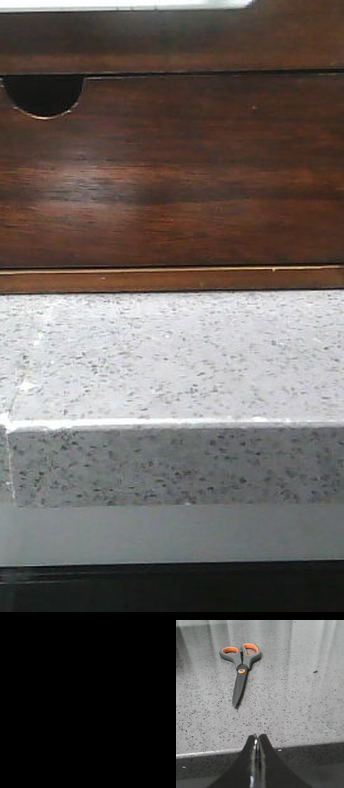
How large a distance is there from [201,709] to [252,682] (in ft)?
0.285

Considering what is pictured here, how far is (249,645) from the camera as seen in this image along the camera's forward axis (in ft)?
1.187

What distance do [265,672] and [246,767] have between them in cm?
22.4

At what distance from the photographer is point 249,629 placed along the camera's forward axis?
48.5 cm

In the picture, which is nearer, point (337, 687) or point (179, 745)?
point (179, 745)

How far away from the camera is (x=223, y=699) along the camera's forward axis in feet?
0.747

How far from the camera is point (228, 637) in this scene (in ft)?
1.425

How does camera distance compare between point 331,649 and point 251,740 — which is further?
point 331,649

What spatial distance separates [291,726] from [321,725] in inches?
1.28

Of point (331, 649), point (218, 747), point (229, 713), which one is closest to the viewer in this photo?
point (218, 747)

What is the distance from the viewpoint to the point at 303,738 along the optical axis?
0.173 m

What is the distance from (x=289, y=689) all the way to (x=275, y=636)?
238mm

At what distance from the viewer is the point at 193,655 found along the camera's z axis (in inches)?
13.69

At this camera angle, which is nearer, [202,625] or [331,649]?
[331,649]

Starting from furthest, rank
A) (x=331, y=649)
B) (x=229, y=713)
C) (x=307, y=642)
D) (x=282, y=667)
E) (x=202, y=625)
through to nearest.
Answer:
1. (x=202, y=625)
2. (x=307, y=642)
3. (x=331, y=649)
4. (x=282, y=667)
5. (x=229, y=713)

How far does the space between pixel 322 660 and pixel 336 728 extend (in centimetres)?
16.7

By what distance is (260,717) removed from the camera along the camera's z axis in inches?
7.83

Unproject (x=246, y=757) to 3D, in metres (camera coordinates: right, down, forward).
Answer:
(-0.007, 0.026, 0.085)

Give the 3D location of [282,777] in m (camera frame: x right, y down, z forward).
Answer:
(0.009, 0.029, 0.068)

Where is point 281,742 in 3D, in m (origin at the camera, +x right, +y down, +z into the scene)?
(0.021, 0.038, 0.170)

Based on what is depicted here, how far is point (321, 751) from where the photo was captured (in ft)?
0.567

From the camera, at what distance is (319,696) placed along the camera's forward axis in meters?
0.227

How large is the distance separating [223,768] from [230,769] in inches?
4.18
